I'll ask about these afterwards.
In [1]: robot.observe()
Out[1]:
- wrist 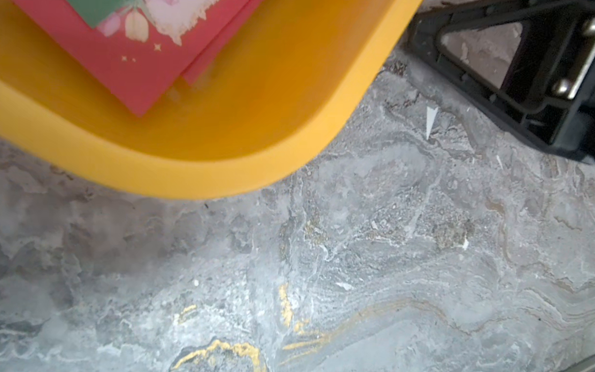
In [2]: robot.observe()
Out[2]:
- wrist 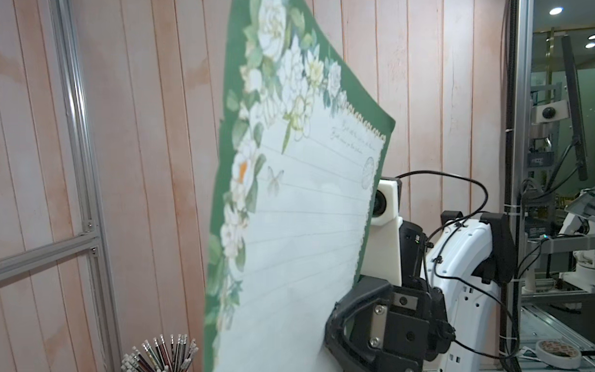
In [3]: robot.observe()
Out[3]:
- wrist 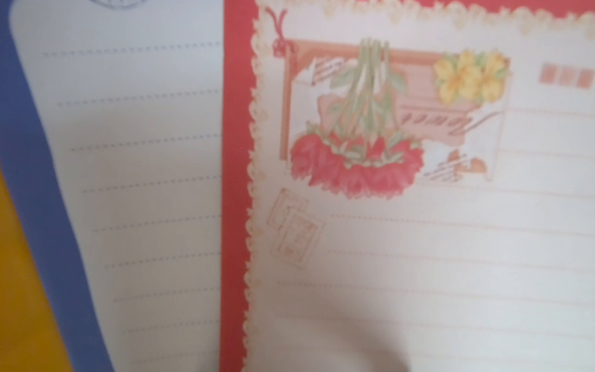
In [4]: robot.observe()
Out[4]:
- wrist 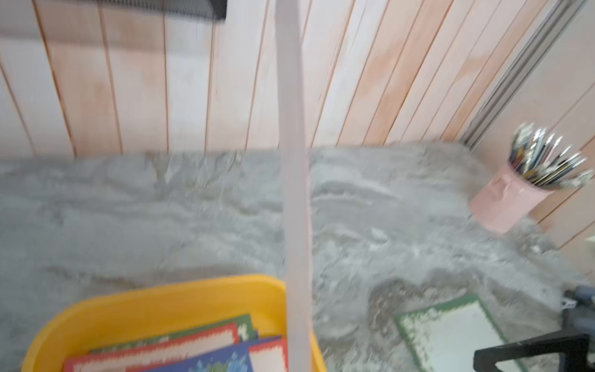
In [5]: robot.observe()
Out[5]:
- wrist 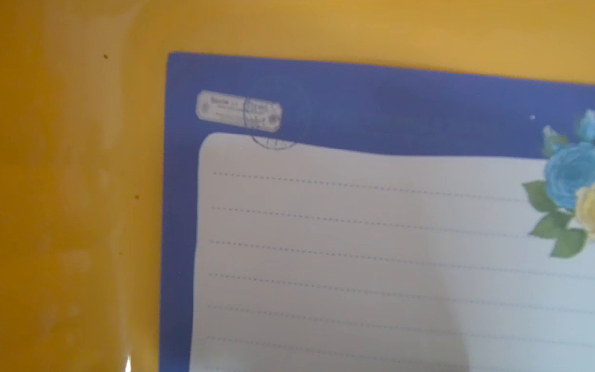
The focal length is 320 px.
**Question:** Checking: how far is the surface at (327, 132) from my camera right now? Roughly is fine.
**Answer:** 3 inches

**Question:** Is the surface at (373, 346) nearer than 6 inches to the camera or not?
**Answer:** Yes

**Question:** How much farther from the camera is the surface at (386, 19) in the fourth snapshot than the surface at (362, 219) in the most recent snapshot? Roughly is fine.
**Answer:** 19 inches

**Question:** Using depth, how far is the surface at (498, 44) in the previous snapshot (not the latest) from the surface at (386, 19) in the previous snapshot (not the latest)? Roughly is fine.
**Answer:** 12 inches

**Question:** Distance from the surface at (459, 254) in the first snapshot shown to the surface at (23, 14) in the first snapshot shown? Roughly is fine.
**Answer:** 10 inches

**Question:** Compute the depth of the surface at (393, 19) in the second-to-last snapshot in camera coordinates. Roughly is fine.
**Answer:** 22 inches

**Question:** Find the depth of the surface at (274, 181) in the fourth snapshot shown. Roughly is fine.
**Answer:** 22 inches

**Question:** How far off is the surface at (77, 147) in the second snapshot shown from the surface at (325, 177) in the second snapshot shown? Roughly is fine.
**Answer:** 32 inches

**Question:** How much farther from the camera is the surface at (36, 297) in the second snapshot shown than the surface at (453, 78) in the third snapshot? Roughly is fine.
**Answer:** 23 inches

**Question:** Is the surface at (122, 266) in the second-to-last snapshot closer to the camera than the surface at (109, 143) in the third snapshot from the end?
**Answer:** No

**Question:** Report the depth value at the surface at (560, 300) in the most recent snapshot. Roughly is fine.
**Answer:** 3 inches

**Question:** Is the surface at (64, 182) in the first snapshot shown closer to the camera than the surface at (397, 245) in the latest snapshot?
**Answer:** No

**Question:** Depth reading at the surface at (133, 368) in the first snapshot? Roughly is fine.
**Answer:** 5 inches

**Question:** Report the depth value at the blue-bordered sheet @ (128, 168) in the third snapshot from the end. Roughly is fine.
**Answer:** 3 inches

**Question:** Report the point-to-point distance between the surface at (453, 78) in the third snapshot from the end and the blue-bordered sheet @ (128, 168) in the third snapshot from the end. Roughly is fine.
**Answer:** 3 inches

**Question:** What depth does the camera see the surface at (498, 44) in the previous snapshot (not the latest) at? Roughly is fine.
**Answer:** 27 inches

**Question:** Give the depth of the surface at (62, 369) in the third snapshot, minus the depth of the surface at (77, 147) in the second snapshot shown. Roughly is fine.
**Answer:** -27 inches

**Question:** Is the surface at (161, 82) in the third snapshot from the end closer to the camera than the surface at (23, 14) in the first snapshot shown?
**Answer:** Yes

